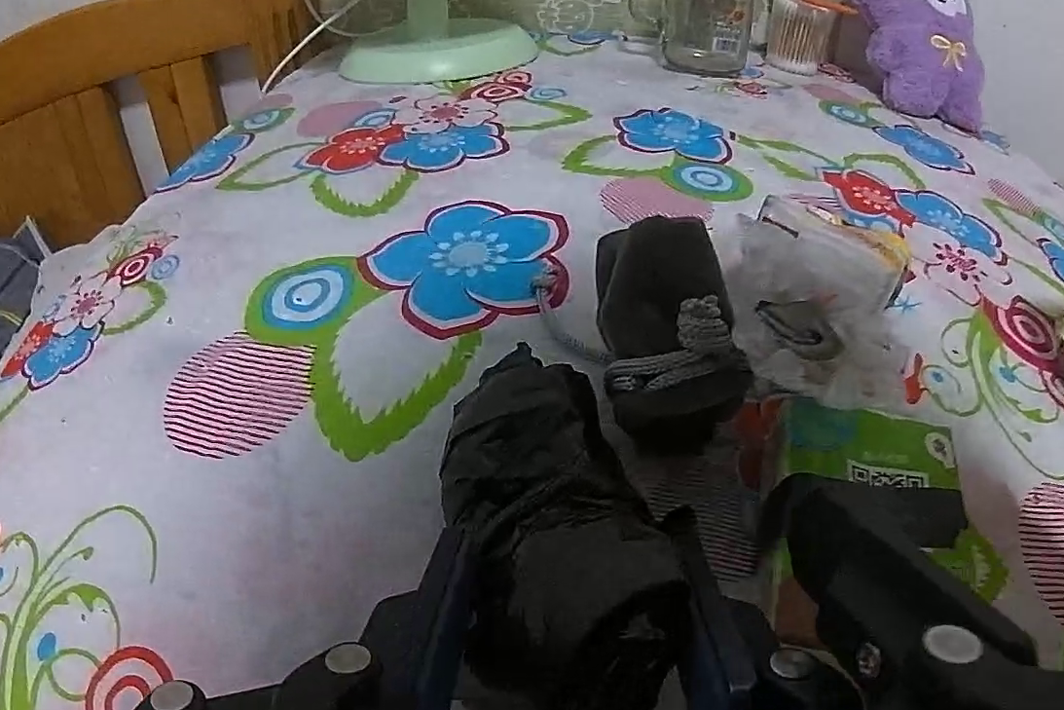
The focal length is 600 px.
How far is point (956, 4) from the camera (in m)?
0.39
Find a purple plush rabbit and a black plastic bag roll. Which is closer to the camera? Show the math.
Purple plush rabbit: pixel (927, 60), depth ≈ 40.3 cm
Black plastic bag roll: pixel (575, 641), depth ≈ 8.3 cm
Compare the depths: 8.3 < 40.3
Closer: black plastic bag roll
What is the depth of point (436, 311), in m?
0.21
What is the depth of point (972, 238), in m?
0.28
